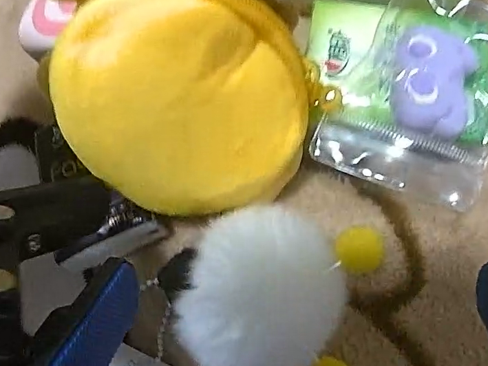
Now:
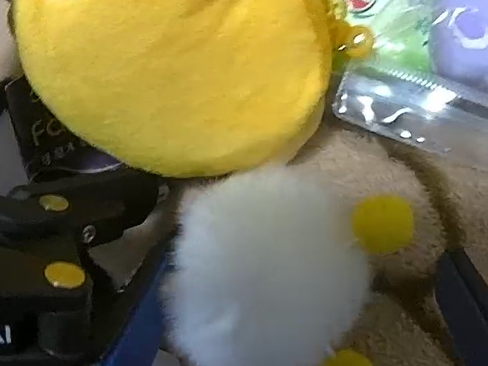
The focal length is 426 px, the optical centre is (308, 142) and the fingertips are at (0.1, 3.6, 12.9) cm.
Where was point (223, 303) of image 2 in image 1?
[230, 317]
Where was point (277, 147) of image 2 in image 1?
[265, 187]
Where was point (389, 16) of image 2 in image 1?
[356, 76]
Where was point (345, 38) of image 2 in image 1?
[319, 96]
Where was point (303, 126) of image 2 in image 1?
[286, 169]
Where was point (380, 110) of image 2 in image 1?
[348, 153]
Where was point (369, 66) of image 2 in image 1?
[339, 118]
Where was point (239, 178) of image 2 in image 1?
[236, 213]
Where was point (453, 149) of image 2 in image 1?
[408, 186]
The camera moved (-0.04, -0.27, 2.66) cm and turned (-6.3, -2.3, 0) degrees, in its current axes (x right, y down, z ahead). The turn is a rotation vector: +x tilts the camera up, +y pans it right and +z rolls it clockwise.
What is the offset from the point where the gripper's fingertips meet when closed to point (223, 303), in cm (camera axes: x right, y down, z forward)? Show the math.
In image 1: (230, 317)
Lens distortion: noticeable, but triangulation still works here
With the camera's turn undone = (230, 317) rotated by (6.3, 2.3, 0) degrees = (250, 264)
Disparity in y = 264 - 303 = -39 px
Pixels from centre = 264 - 142 = 122 px
Depth = (focal length · move down - pixels from centre · move ahead) / disparity = (426 · (-0.27) - 122 · 2.66) / (-39) = (-115.02 - 324.52) / (-39) = -439.54 / (-39) = 11.3 cm
Right of the camera ≈ -2.4 cm
Down from the camera ≈ 4.6 cm
From the fingertips = (right, down, depth) - fingertips = (-2.4, 4.6, 11.3) - (0.1, 3.6, 12.9) = (-2.5, 1.0, -1.6) cm
Between the fingers? maybe
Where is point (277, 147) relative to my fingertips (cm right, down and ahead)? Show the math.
In image 1: (265, 187)
Lens distortion: small
With the camera's turn undone = (265, 187) rotated by (6.3, 2.3, 0) degrees = (282, 140)
Disparity in y = 140 - 147 = -7 px, too small to triangulate
Depth ≈ 11.9 cm
Right of the camera = (x - centre x) · depth / focal length = (277 - 308) · 11.9 / 426 = -0.9 cm
Down from the camera = (y - centre y) · depth / focal length = (147 - 142) · 11.9 / 426 = 0.1 cm
From the fingertips = (right, down, depth) - fingertips = (-0.9, 0.1, 11.9) - (0.1, 3.6, 12.9) = (-1.0, -3.5, -1.0) cm
Between the fingers? no
